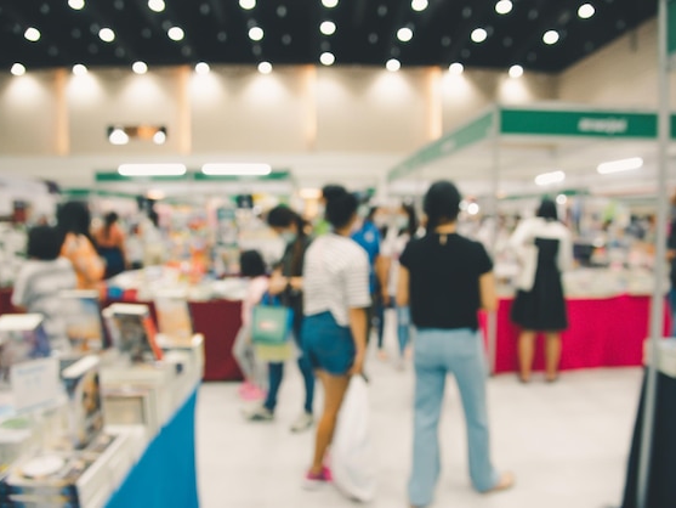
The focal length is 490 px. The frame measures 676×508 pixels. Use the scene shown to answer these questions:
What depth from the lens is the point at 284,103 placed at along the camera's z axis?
1216 cm

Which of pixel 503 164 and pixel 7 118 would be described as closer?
pixel 503 164

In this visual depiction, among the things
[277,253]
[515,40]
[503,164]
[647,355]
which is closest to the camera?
[647,355]

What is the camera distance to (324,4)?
8503 mm

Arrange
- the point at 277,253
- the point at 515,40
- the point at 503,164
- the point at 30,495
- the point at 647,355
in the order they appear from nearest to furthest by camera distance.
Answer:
the point at 30,495
the point at 647,355
the point at 277,253
the point at 503,164
the point at 515,40

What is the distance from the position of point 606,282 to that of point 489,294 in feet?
10.2

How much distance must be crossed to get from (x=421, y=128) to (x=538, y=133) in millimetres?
8794

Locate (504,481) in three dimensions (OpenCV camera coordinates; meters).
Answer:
(0.89, 1.21, 2.59)

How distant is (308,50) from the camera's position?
1151 centimetres

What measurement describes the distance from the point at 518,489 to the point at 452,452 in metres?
0.49

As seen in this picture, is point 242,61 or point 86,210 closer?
point 86,210

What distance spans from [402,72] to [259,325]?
1064 cm

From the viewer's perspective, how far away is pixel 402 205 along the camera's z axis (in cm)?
487

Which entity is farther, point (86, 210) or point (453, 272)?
point (86, 210)

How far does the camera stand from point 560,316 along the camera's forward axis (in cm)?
411

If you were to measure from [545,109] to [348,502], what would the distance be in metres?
3.28

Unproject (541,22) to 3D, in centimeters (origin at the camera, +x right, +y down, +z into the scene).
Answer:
(396, -449, 943)

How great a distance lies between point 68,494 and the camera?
1092 mm

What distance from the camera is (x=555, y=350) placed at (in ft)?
13.8

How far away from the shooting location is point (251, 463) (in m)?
2.92

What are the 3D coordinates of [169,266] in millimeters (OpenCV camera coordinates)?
(-1860, 140, 5408)

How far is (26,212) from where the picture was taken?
21.8ft

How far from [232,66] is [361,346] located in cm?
1131
